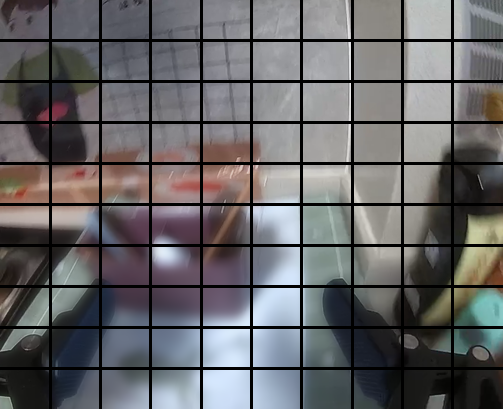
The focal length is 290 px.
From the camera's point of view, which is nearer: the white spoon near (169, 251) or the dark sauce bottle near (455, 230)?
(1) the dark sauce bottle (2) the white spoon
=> (1) the dark sauce bottle
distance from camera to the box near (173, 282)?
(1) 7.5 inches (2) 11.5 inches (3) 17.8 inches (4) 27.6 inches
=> (2) 11.5 inches
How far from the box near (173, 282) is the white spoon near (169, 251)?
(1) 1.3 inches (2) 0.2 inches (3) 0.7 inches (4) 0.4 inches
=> (1) 1.3 inches
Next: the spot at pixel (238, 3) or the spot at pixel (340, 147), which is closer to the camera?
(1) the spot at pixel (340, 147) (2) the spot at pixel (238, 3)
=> (2) the spot at pixel (238, 3)
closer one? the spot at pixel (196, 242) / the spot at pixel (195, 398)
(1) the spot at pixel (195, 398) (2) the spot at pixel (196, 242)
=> (1) the spot at pixel (195, 398)
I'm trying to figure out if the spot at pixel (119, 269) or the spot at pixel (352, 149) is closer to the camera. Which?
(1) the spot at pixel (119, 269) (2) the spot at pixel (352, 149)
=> (1) the spot at pixel (119, 269)
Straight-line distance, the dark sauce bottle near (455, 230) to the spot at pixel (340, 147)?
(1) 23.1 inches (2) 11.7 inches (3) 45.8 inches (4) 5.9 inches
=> (2) 11.7 inches
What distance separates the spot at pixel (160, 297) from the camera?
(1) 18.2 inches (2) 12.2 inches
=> (2) 12.2 inches
